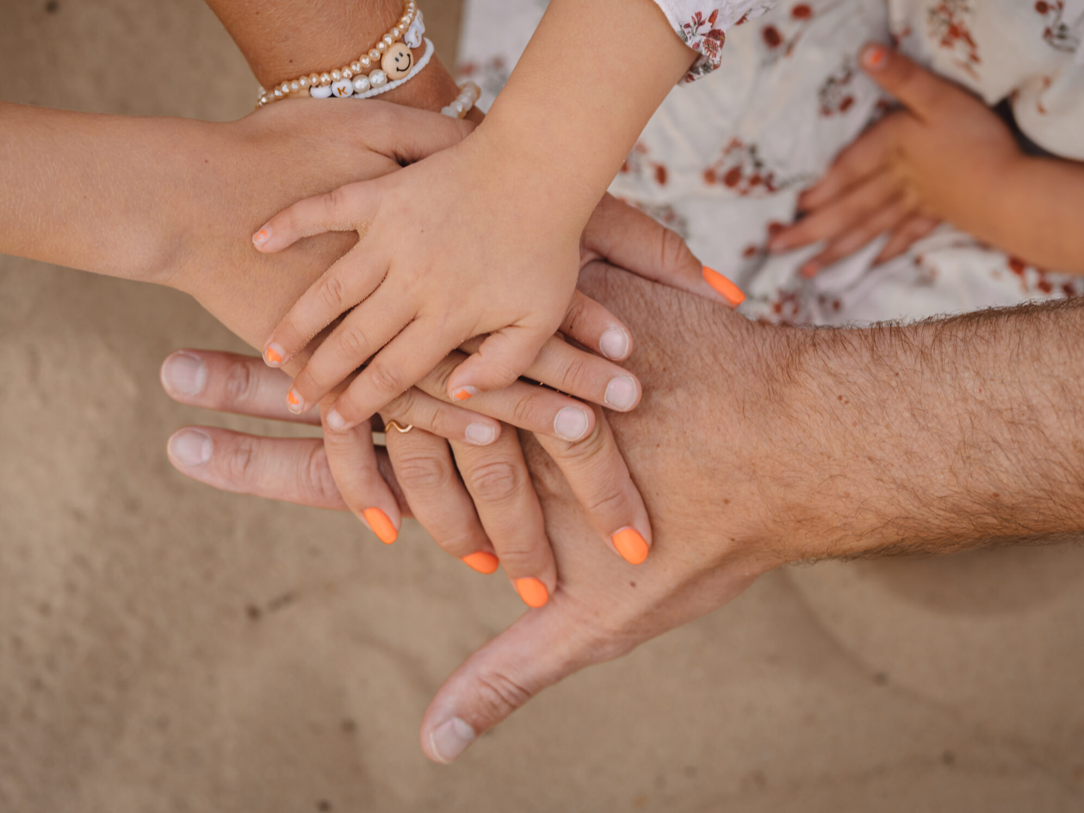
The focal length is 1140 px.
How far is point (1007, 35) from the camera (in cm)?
37.2
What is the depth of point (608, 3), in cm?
29.9
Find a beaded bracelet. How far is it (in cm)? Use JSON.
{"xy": [365, 63], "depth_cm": 33.8}
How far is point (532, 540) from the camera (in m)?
0.354
